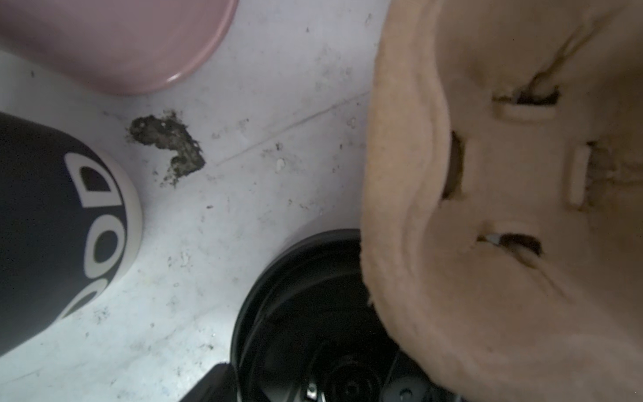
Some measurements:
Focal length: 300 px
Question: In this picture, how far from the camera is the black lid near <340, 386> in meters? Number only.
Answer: 0.096

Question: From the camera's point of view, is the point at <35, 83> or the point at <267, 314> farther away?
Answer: point at <35, 83>

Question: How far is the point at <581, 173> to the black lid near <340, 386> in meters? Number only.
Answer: 0.103

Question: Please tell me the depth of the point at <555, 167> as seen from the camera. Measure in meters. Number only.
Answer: 0.094

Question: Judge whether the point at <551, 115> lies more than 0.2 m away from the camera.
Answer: no

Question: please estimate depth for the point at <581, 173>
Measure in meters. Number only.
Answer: 0.091

